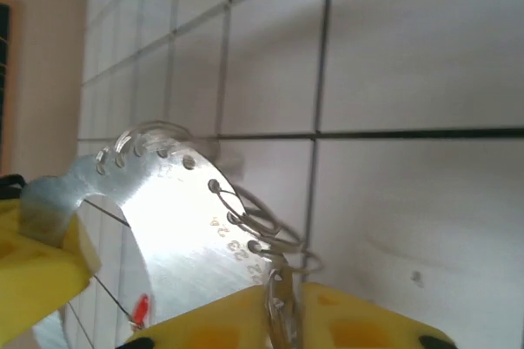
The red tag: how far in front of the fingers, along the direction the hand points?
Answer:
184 mm
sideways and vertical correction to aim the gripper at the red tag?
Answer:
left by 145 mm; down by 213 mm
